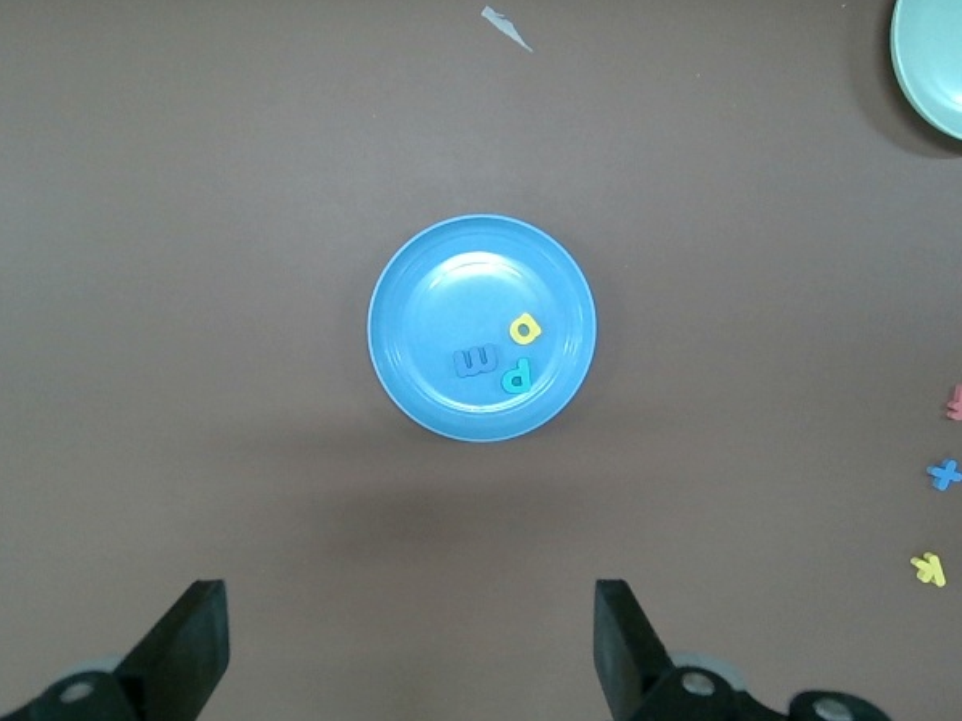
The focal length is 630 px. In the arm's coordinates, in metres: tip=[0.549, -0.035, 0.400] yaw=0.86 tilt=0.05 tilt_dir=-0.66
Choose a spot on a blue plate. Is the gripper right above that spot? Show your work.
Blue plate: at (415, 309)
Spot straight below the gripper: (439, 364)
Gap right in the picture ≈ -0.020 m
Gap up in the picture ≈ 0.050 m
Picture right, in the arm's axes = (cos(yaw), sin(yaw)) = (cos(0.86), sin(0.86)) = (0.652, 0.758)
Picture up, in the arm's axes = (-sin(yaw), cos(yaw)) = (-0.758, 0.652)
Move = gap right * picture right + gap up * picture up = -0.020 * (0.652, 0.758) + 0.050 * (-0.758, 0.652) = (-0.051, 0.017) m
New position = tip + move = (0.549, -0.035) + (-0.051, 0.017) = (0.498, -0.018) m
Distance to move = sqrt((-0.051)^2 + 0.017^2) = 0.054 m
Lined up (within 0.02 m)? 0.054 >= 0.02, so no
